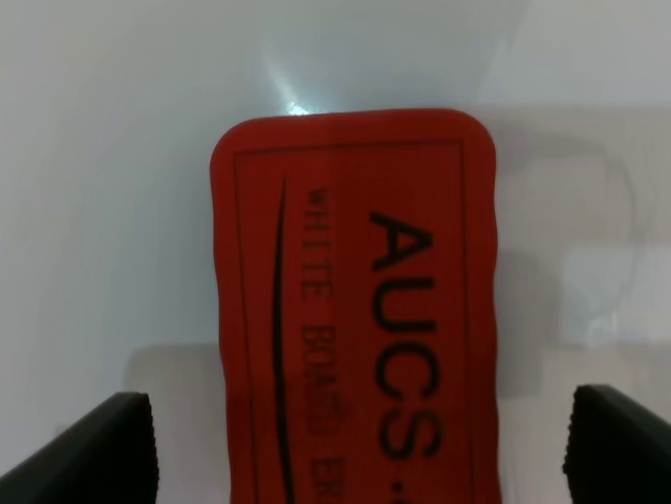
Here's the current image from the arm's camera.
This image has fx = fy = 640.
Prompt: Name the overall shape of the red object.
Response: Rectangle with rounded corners

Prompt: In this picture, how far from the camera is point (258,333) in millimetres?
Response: The depth is 119 millimetres.

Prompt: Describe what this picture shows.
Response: A red whiteboard eraser with black lettering rests on a shiny whitish surface, with two dark, blurry gripper tips at the lower left and right edges.

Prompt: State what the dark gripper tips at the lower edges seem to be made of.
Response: Black plastic or rubber

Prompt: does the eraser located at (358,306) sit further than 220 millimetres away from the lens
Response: No

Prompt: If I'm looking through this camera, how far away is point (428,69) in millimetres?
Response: Its depth is about 135 millimetres.

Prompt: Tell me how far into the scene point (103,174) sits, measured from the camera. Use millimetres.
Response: 139 millimetres, roughly.

